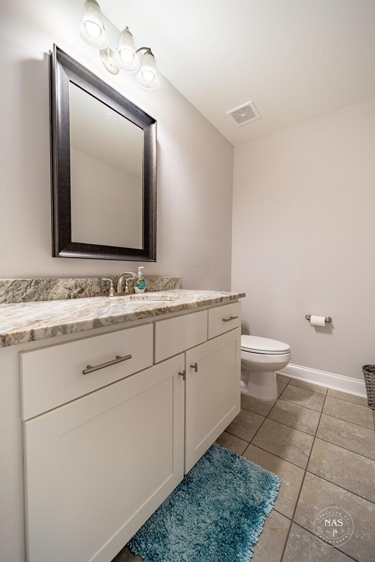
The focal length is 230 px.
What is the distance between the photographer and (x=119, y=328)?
0.72 m

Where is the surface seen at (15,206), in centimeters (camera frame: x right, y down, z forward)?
(-71, -31, 94)

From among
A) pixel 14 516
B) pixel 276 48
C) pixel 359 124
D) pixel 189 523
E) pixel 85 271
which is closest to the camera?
pixel 14 516

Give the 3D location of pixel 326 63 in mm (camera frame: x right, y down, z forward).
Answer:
(932, -1458, 1538)

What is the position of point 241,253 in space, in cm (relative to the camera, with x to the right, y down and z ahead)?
(59, -30, 251)

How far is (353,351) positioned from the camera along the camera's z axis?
1.92m

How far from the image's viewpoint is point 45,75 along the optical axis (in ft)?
3.33

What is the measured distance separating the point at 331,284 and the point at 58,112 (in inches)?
87.7

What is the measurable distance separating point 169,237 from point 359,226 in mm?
1551

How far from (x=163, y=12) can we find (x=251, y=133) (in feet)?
4.27

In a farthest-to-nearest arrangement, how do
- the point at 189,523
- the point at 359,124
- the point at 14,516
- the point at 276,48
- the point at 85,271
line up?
1. the point at 359,124
2. the point at 276,48
3. the point at 85,271
4. the point at 189,523
5. the point at 14,516

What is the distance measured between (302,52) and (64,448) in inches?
91.6

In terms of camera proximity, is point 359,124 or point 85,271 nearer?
point 85,271

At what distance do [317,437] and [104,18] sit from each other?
2.70 meters

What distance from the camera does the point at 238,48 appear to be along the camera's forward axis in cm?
145

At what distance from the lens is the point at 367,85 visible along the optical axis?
5.58 ft

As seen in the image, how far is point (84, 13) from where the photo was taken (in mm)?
1014

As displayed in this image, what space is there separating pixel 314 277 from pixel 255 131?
153 centimetres

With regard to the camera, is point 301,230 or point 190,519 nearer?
point 190,519

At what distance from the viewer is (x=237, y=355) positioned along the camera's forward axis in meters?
1.42

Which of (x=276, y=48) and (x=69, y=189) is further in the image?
(x=276, y=48)

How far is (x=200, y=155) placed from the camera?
6.66 ft

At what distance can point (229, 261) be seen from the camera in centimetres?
254
